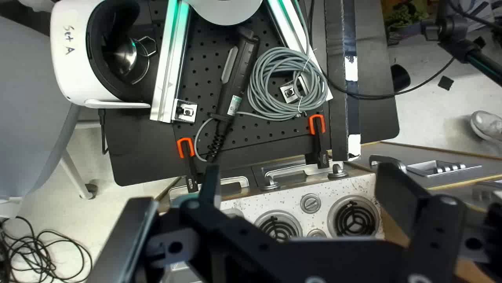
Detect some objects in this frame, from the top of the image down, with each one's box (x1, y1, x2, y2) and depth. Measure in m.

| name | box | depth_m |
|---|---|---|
| black perforated board | [149, 0, 327, 154] | 0.555 |
| black perforated board | [105, 0, 313, 186] | 0.583 |
| gray chair | [0, 17, 95, 200] | 0.783 |
| black handheld tool | [206, 27, 260, 162] | 0.527 |
| coiled gray cable | [238, 47, 327, 121] | 0.549 |
| orange and black clamp | [305, 114, 329, 169] | 0.562 |
| coiled black cable | [206, 133, 225, 162] | 0.559 |
| orange and black clamp | [177, 138, 198, 193] | 0.563 |
| white toy kitchen stove | [220, 173, 384, 241] | 0.742 |
| coiled black cable | [0, 216, 93, 283] | 1.310 |

